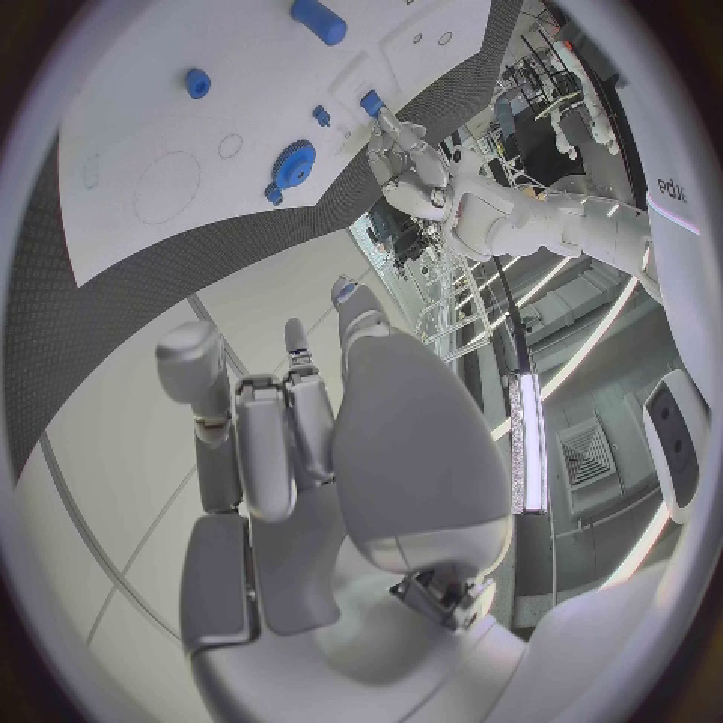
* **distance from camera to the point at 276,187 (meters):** 0.21
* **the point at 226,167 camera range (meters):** 0.15
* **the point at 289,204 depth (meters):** 0.31
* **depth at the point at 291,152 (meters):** 0.19
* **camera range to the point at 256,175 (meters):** 0.19
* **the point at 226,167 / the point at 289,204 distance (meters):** 0.18
